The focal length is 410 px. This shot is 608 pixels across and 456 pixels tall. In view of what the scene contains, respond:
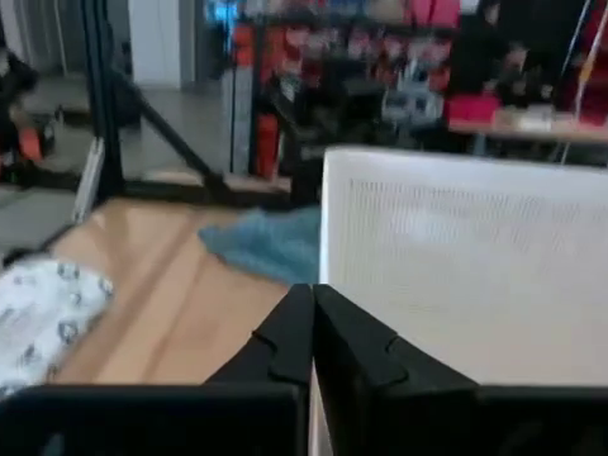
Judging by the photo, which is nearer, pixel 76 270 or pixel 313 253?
pixel 76 270

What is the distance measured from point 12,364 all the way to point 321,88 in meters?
0.499

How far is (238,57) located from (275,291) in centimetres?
222.0

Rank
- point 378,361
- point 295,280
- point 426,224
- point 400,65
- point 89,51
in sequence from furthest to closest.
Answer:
point 400,65 → point 89,51 → point 295,280 → point 426,224 → point 378,361

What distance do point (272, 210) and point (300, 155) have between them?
227mm

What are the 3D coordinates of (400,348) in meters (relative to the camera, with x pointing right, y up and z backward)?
(0.016, -0.020, -0.069)

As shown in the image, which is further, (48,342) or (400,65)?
(400,65)

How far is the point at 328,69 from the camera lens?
0.579 meters

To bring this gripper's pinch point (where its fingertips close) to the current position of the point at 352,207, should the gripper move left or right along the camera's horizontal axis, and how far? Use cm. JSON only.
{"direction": "right", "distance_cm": 3.9}

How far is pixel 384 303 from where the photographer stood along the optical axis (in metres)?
0.380

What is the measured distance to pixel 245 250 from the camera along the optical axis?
0.591 metres

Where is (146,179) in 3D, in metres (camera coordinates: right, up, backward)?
(-0.324, 0.100, -0.811)

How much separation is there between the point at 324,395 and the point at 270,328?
0.024 m

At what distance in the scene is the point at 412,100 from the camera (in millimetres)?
2195

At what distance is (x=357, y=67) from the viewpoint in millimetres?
580

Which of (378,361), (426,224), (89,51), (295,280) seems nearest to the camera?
(378,361)

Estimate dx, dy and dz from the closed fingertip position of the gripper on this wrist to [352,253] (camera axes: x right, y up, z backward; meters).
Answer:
(0.041, -0.004, -0.253)

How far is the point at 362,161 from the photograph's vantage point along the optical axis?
335mm

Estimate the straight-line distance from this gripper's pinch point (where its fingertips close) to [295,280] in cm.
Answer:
43.6

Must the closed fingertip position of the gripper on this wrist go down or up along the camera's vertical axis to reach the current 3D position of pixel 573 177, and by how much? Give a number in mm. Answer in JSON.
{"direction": "up", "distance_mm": 58}

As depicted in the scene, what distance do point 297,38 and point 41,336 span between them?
215.4 cm

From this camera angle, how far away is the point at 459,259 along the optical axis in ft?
1.192

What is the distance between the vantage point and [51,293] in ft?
1.340

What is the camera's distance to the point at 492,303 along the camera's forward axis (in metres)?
0.379

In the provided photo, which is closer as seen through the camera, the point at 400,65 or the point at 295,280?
the point at 295,280

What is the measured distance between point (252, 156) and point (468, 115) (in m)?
1.262

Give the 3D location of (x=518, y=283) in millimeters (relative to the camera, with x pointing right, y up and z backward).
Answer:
(186, -48, -370)
